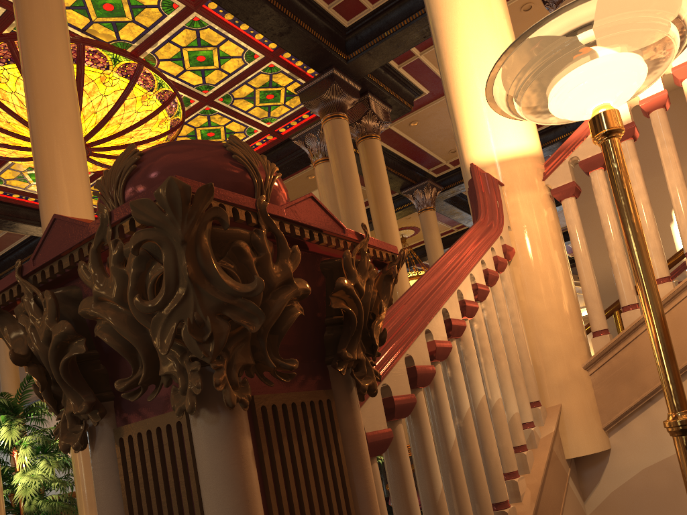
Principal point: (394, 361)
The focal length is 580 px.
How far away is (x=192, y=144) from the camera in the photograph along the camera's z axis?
837 mm

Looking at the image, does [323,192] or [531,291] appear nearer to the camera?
[531,291]

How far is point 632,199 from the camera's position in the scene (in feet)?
5.03

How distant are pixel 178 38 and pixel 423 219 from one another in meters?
5.95

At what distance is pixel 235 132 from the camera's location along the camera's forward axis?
911cm

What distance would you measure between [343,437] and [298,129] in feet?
30.7

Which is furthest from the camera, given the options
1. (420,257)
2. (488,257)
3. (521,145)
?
(420,257)

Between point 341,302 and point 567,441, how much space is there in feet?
5.29

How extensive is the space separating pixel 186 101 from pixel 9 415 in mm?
5692

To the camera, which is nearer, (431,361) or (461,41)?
(431,361)

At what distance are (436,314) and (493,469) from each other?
51 cm

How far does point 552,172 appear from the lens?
2386 millimetres

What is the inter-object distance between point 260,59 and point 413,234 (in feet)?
27.9

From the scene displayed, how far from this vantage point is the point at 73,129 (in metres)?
4.27

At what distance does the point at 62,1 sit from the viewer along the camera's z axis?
176 inches

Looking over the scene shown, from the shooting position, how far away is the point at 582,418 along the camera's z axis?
2.25m

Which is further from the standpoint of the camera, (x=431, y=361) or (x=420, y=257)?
(x=420, y=257)

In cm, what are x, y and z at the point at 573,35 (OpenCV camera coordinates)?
(43, -79, 141)

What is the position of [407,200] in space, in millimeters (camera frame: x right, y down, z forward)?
(351, -3547, 12883)

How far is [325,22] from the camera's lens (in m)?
7.09

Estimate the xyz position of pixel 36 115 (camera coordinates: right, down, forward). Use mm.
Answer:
(-2556, -1763, 4184)

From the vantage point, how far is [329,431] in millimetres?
890

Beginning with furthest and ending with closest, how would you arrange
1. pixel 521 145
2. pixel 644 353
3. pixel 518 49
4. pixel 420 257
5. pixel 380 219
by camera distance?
pixel 420 257 → pixel 380 219 → pixel 521 145 → pixel 644 353 → pixel 518 49
